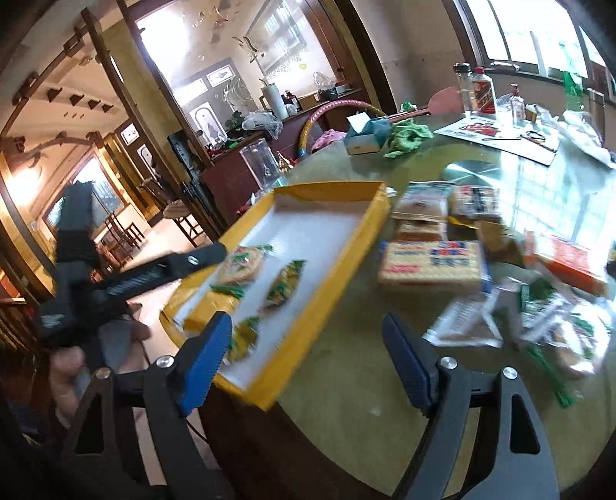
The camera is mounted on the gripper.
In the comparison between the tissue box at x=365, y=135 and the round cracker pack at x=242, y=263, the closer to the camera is the round cracker pack.
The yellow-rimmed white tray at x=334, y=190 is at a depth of 37 cm.
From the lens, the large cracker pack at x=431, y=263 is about 20 cm away.
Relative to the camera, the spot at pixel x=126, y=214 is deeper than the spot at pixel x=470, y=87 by 335 cm.
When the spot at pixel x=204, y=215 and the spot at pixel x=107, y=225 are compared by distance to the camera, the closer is the spot at pixel x=204, y=215.
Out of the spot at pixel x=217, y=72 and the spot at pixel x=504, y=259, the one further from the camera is the spot at pixel x=217, y=72.
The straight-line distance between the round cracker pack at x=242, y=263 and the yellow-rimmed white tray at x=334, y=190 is 18 cm.
